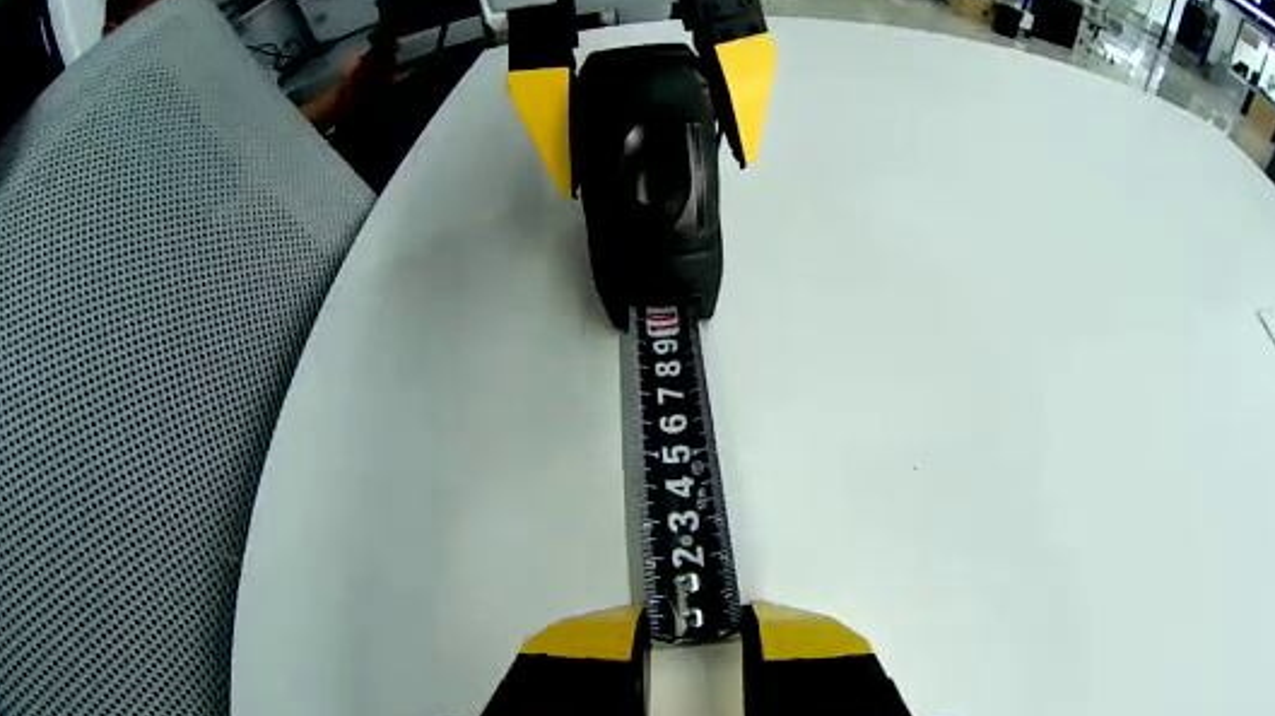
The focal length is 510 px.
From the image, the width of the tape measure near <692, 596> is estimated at 2 centimetres.
